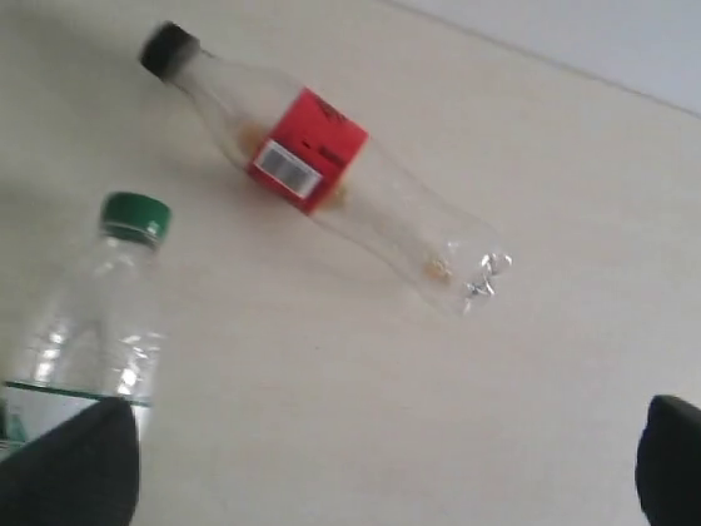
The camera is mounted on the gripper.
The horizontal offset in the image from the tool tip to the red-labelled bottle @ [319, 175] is 4.1cm left.
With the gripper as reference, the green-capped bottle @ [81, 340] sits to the left.
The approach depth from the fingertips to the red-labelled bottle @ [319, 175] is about 24.2cm.
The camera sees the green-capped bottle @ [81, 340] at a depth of 32.6cm.
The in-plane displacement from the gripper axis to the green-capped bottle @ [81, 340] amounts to 16.3cm left and 7.4cm down.
